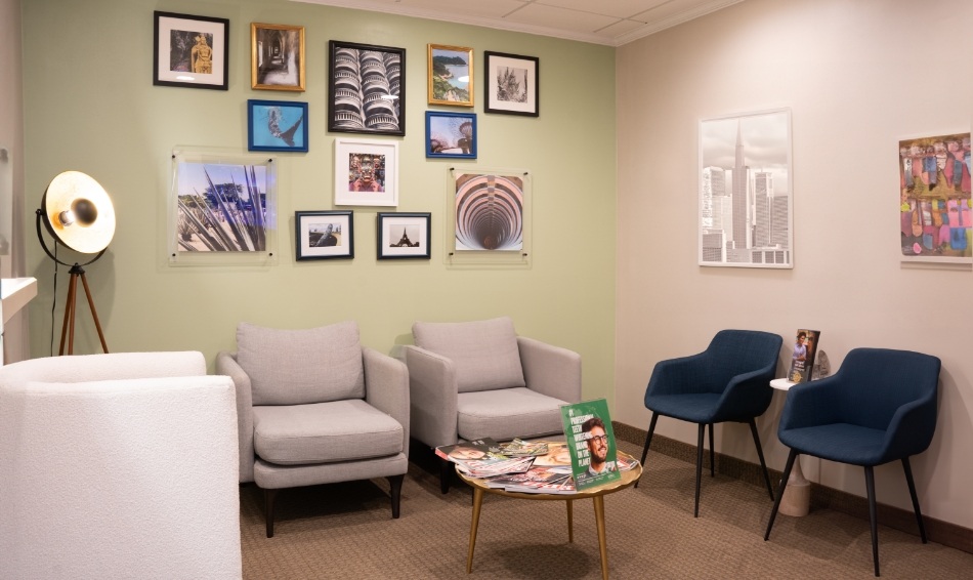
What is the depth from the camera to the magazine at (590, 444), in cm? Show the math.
Edge pixels: (583, 402), (600, 485)
True size parallel to the image plane ≈ 33.2 cm
Size in the image = √((600 − 583)² + (485 − 402)²) = 85 px
Focal length ≈ 820 px
Distance from the camera = focal length × true size / size in the image = 820 × 33.2 / 85 = 320.3 cm
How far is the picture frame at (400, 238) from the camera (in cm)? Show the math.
Edge pixels: (376, 235), (431, 235)
True size parallel to the image plane ≈ 34.2 cm
Size in the image = 431 − 376 = 55 px
Distance from the camera = focal length × true size / size in the image = 820 × 34.2 / 55 = 509.9 cm
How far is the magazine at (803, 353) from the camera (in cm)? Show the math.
Edge pixels: (808, 329), (798, 383)
True size parallel to the image plane ≈ 29.0 cm
Size in the image = √((808 − 798)² + (383 − 329)²) = 55 px
Distance from the camera = focal length × true size / size in the image = 820 × 29.0 / 55 = 432.4 cm
